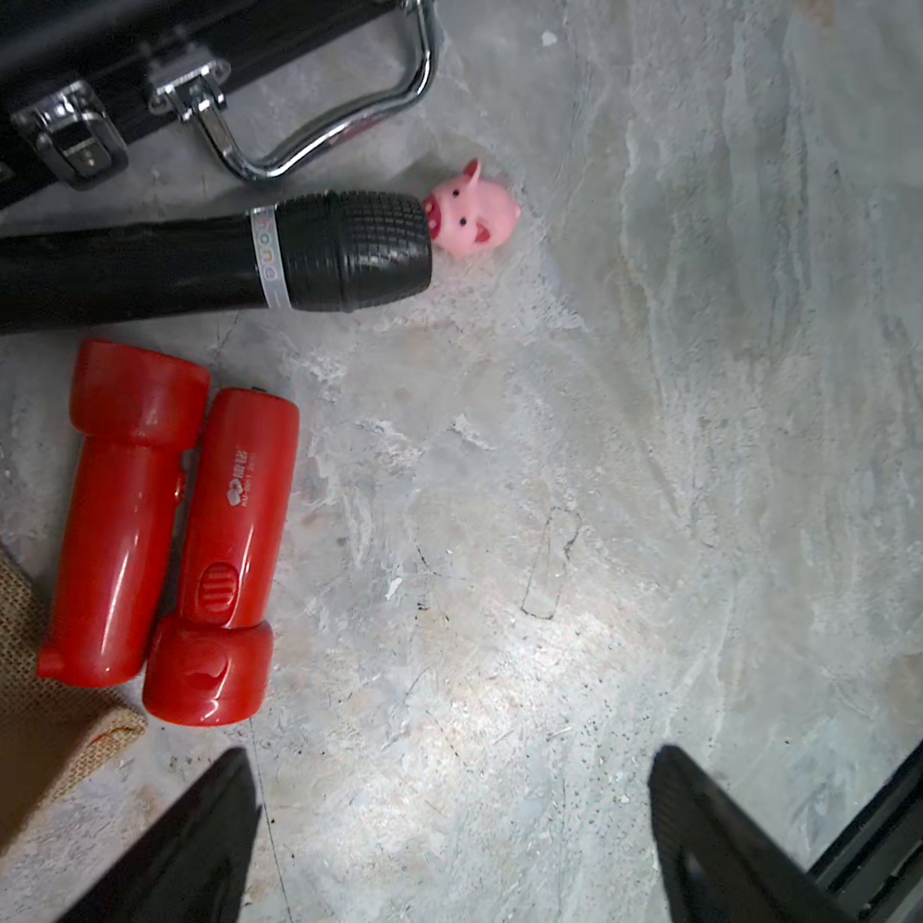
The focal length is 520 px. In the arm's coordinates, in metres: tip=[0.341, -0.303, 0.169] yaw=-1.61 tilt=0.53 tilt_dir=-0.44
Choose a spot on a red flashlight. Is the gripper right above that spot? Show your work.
Red flashlight: at (216, 639)
Where the gripper would land: (377, 589)
Error right in the picture: about -0.065 m
Error up in the picture: about -0.008 m
Picture right, in the arm's axes = (cos(yaw), sin(yaw)) = (cos(-1.61), sin(-1.61)) = (-0.039, -0.999)
Picture up, in the arm's axes = (-sin(yaw), cos(yaw)) = (0.999, -0.039)
Move = error right * picture right + error up * picture up = -0.065 * (-0.039, -0.999) + (-0.008) * (0.999, -0.039) = (-0.005, 0.065) m
Target = tip + move = (0.341, -0.303) + (-0.005, 0.065) = (0.336, -0.238) m
Distance to move = sqrt((-0.005)^2 + 0.065^2) = 0.065 m
Lined up (within 0.02 m)? 0.065 >= 0.02, so no
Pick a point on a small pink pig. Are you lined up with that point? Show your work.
Small pink pig: at (472, 209)
Where the gripper would land: (377, 589)
Error right in the picture: about 0.038 m
Error up in the picture: about 0.158 m
Picture right, in the arm's axes = (cos(yaw), sin(yaw)) = (cos(-1.61), sin(-1.61)) = (-0.039, -0.999)
Picture up, in the arm's axes = (-sin(yaw), cos(yaw)) = (0.999, -0.039)
Move = error right * picture right + error up * picture up = 0.038 * (-0.039, -0.999) + 0.158 * (0.999, -0.039) = (0.156, -0.044) m
Target = tip + move = (0.341, -0.303) + (0.156, -0.044) = (0.497, -0.347) m
Distance to move = sqrt(0.156^2 + (-0.044)^2) = 0.162 m
Lined up (within 0.02 m)? 0.162 >= 0.02, so no
